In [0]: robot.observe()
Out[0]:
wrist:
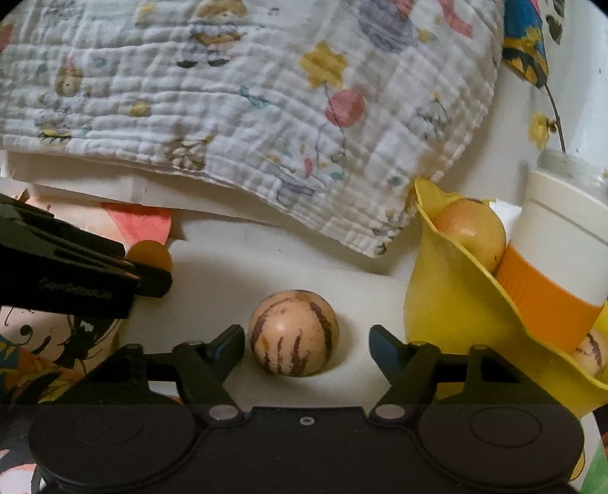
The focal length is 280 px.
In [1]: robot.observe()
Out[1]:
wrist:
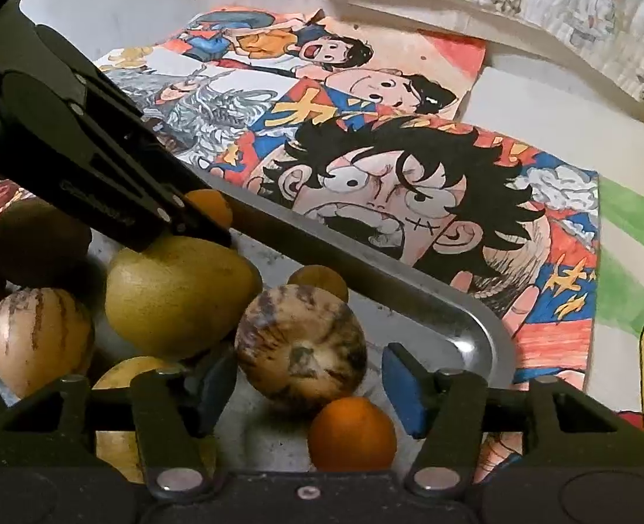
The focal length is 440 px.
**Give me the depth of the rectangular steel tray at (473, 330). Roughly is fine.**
The estimated depth of the rectangular steel tray at (473, 330) from the camera is 19 cm.

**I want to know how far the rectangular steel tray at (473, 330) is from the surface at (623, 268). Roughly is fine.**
Measured in 3D, the distance from the rectangular steel tray at (473, 330) to the surface at (623, 268) is 13 cm.

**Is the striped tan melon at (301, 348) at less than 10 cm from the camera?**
No

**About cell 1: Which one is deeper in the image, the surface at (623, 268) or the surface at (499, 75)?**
From the camera's viewpoint, the farther of the surface at (499, 75) and the surface at (623, 268) is the surface at (499, 75).

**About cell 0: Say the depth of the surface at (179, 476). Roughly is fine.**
Relative to the camera, the surface at (179, 476) sits at a depth of 3 cm.

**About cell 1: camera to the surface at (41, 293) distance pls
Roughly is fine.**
By my estimate, the surface at (41, 293) is 17 cm from the camera.

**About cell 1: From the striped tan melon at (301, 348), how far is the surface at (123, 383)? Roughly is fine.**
The striped tan melon at (301, 348) and the surface at (123, 383) are 6 cm apart.

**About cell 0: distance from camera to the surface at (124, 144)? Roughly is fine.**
The z-distance from the camera to the surface at (124, 144) is 16 cm.

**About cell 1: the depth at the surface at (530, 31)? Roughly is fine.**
By my estimate, the surface at (530, 31) is 36 cm from the camera.

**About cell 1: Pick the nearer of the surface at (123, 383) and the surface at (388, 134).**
When the surface at (123, 383) and the surface at (388, 134) are compared by distance to the camera, the closer is the surface at (123, 383).

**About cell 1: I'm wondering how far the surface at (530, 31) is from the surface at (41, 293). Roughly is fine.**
Going straight from the surface at (41, 293) to the surface at (530, 31) covers 45 cm.

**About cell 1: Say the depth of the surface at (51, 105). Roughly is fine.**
The surface at (51, 105) has a depth from the camera of 13 cm.

